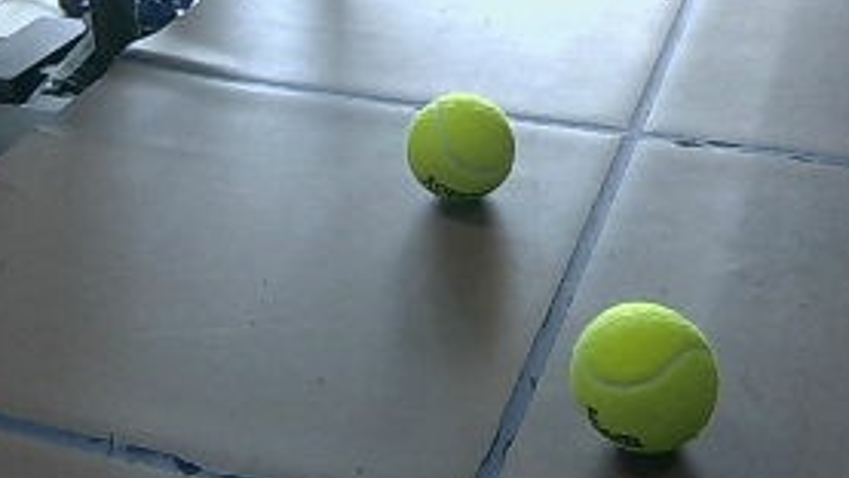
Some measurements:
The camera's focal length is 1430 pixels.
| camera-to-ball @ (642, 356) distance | 25 inches |
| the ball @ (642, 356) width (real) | 3 inches |
